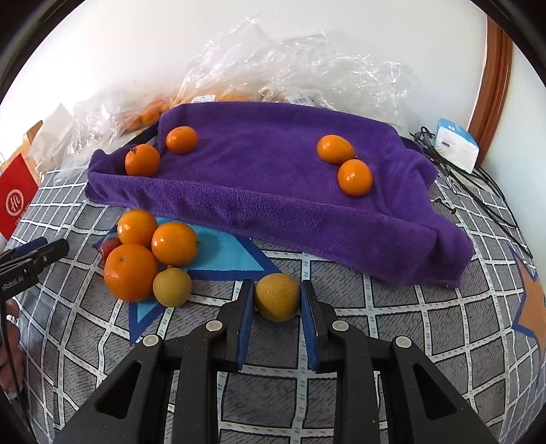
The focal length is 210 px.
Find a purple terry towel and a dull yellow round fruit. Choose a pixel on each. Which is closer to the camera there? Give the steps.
Purple terry towel: pixel (273, 178), depth ≈ 19.3 cm
Dull yellow round fruit: pixel (276, 296), depth ≈ 10.4 cm
Depths: 10.4 < 19.3
Closer: dull yellow round fruit
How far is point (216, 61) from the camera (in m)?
0.29
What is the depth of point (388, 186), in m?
0.18
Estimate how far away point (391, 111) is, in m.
0.30
